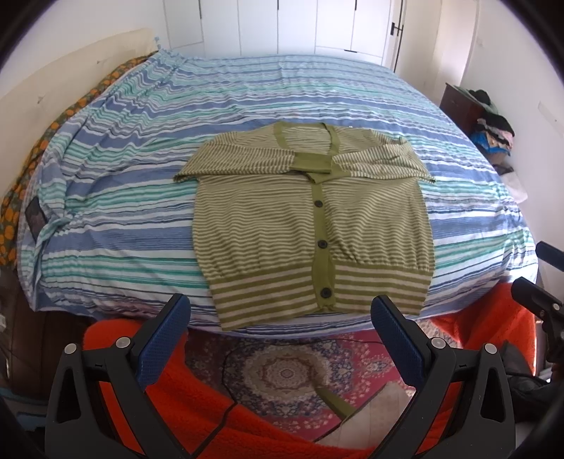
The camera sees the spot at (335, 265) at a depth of 0.33 m.
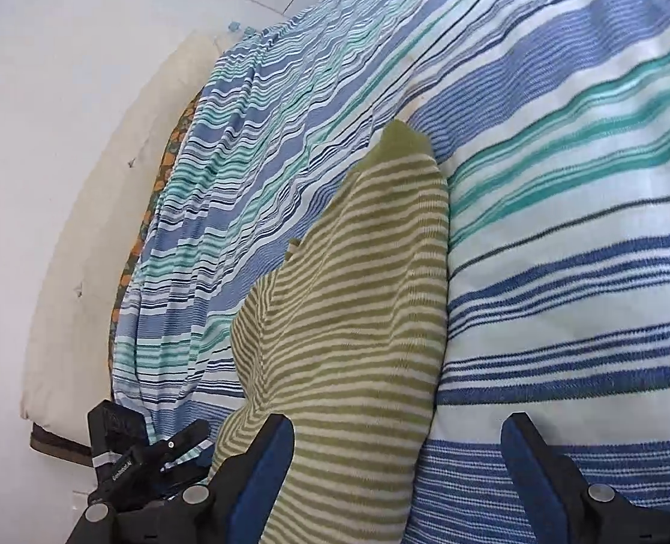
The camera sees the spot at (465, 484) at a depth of 0.11 m.
